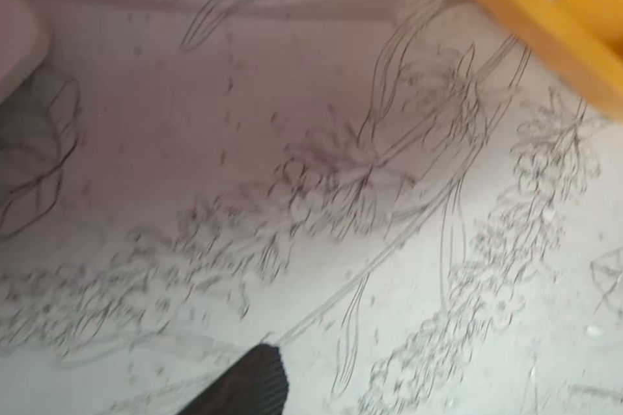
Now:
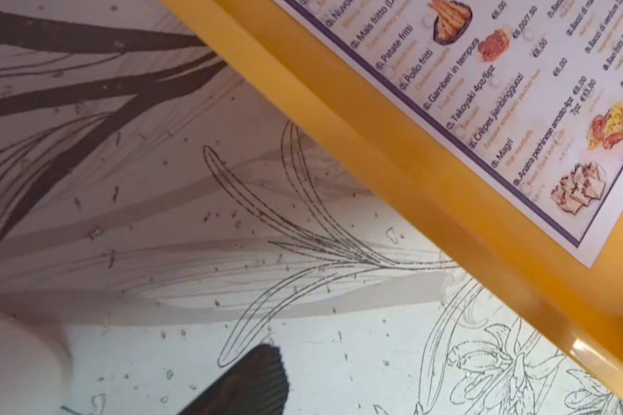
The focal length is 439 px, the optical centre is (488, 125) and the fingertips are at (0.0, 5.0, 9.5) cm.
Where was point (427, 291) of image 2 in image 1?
[379, 11]
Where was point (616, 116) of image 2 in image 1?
out of view
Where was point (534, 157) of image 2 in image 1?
out of view
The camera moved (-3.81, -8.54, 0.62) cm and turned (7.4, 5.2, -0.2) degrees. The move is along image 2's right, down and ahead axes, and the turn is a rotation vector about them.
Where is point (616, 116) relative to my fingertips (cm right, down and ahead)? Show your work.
Match in image 1: out of view, so can't triangulate
Depth by eye ≈ 21.3 cm
Right of the camera = (x - centre x) · depth / focal length = (616 - 488) · 21.3 / 439 = 6.2 cm
Down from the camera = (y - centre y) · depth / focal length = (116 - 125) · 21.3 / 439 = -0.4 cm
Offset = (right, down, depth) - fingertips = (6.2, -0.4, 21.3) - (0.0, 5.0, 9.5) = (6.2, -5.4, 11.8) cm
If I closed now, would that point be between the fingertips? no
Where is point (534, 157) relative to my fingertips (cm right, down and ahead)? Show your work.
Match in image 1: out of view, so can't triangulate
Depth by eye ≈ 19.8 cm
Right of the camera = (x - centre x) · depth / focal length = (534 - 488) · 19.8 / 439 = 2.1 cm
Down from the camera = (y - centre y) · depth / focal length = (157 - 125) · 19.8 / 439 = 1.4 cm
Offset = (right, down, depth) - fingertips = (2.1, 1.4, 19.8) - (0.0, 5.0, 9.5) = (2.1, -3.6, 10.3) cm
If I closed now, would that point be between the fingertips? no
